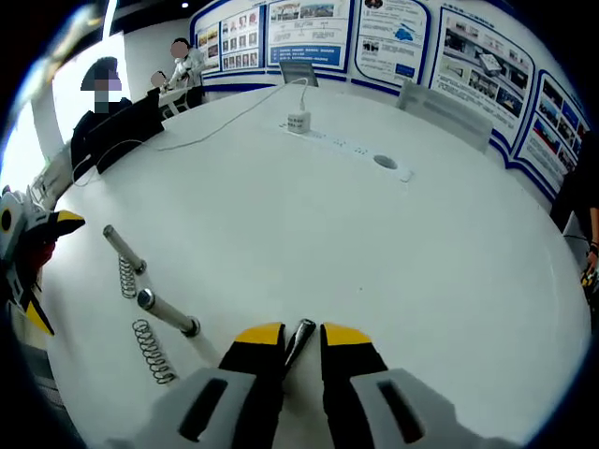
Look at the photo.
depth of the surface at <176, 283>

13.7 centimetres

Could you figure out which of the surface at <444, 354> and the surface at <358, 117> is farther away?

the surface at <358, 117>

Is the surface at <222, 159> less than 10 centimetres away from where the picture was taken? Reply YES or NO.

NO

